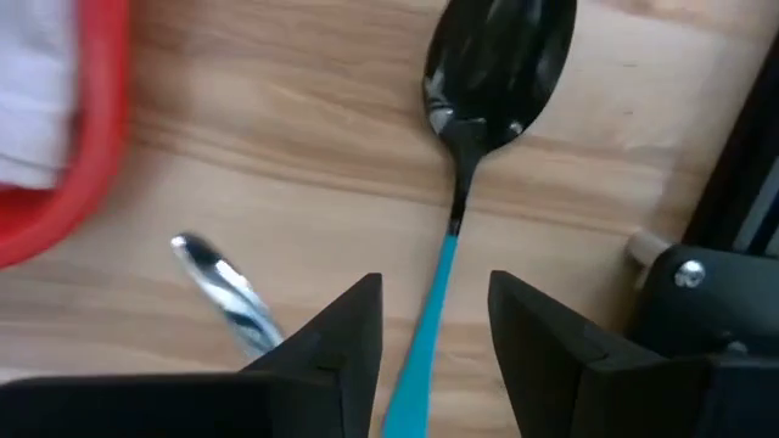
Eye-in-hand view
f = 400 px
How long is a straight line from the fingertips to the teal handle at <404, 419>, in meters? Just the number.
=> 0.10
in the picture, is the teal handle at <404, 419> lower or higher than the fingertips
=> lower
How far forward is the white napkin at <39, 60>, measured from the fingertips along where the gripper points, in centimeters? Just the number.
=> 3
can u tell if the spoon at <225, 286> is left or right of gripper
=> left
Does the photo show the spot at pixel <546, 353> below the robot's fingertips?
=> yes
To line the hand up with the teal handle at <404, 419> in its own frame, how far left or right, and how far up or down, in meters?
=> 0.01 left, 0.09 down
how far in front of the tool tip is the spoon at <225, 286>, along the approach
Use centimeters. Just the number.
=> 4
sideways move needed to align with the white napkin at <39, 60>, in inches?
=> 5 left
